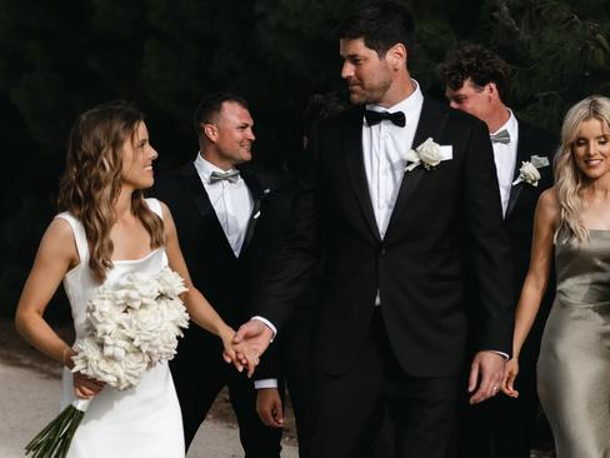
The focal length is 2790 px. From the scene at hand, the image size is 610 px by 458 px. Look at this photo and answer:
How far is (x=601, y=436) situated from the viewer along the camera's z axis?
11.9 m

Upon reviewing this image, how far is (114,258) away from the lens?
34.7 ft

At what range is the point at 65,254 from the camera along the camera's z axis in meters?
10.5

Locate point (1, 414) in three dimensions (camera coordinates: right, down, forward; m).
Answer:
(-2.31, 1.42, 21.27)

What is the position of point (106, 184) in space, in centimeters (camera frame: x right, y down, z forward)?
(-76, -17, 1065)

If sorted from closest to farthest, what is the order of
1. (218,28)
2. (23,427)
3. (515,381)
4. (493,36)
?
(515,381) < (493,36) < (23,427) < (218,28)

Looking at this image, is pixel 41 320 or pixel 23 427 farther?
pixel 23 427

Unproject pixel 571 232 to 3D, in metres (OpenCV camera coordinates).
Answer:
(1.17, 0.01, 12.18)

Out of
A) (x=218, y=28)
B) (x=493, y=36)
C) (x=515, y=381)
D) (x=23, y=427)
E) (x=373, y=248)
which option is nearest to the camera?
(x=373, y=248)

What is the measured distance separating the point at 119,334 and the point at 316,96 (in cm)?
454

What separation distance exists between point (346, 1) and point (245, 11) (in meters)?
4.40

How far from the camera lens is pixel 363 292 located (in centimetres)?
1044

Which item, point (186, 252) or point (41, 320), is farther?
point (186, 252)

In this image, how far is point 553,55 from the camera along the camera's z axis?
51.2 feet

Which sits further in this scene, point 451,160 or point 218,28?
point 218,28

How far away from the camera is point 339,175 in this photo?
34.6ft

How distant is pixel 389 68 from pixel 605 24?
564 cm

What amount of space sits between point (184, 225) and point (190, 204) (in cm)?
12

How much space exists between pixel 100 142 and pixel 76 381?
3.40ft

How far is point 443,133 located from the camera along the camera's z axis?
1051 centimetres

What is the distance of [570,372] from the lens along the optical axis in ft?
39.6

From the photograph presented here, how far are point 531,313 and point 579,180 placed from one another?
675 mm

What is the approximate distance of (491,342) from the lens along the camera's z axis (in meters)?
10.2
